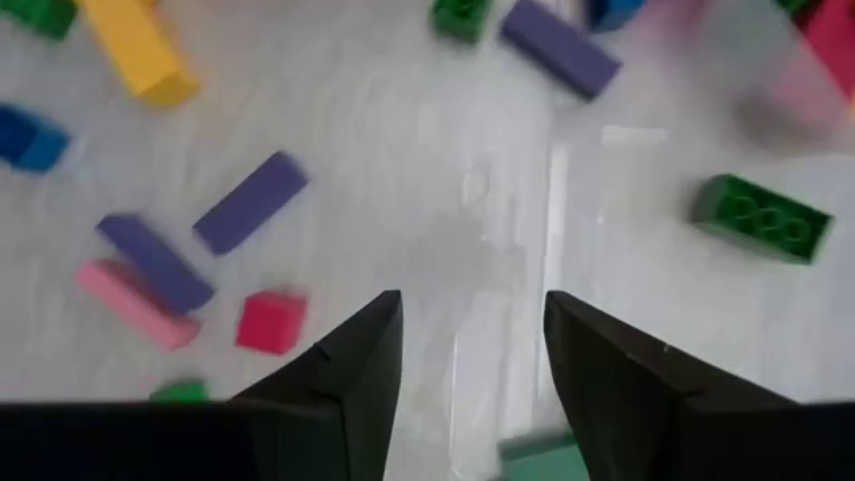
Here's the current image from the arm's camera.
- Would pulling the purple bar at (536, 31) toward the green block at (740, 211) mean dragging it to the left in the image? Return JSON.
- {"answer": "no"}
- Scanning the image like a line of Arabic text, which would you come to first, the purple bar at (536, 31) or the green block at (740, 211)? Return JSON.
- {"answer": "the green block"}
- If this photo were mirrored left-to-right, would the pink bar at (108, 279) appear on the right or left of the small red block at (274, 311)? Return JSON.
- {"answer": "right"}
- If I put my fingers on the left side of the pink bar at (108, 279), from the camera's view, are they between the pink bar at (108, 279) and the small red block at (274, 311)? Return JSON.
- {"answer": "no"}
